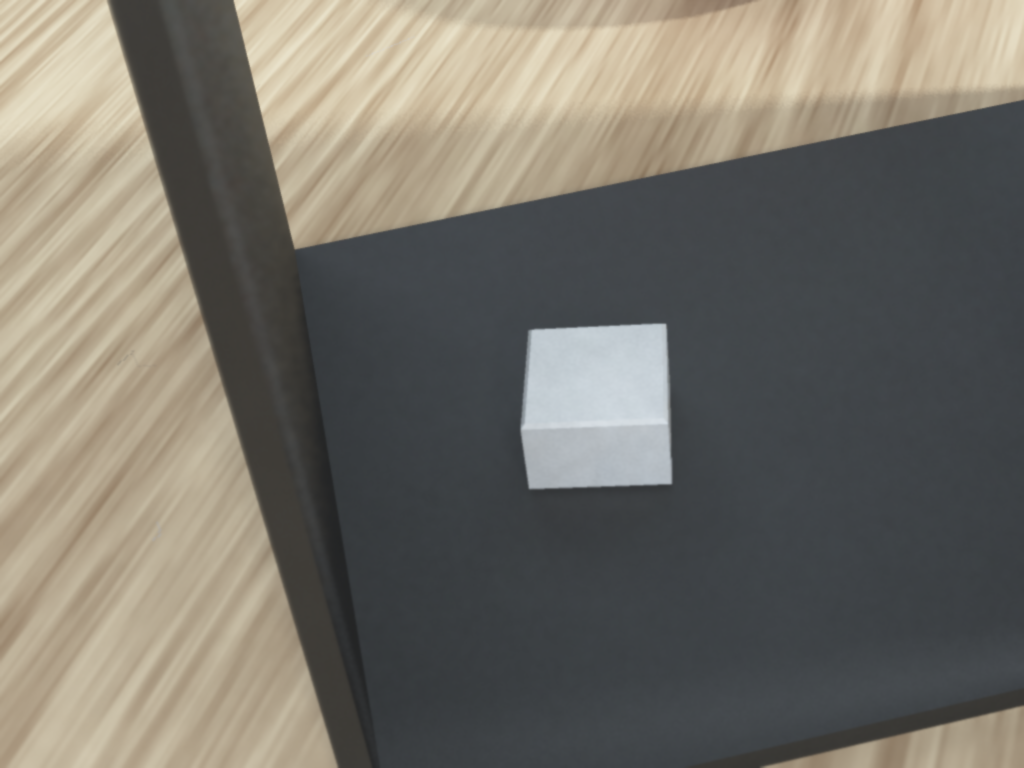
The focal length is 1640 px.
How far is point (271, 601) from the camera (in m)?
0.320
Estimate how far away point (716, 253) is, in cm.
37.9
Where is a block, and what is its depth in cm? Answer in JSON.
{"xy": [597, 407], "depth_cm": 31.7}
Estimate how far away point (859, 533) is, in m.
0.310
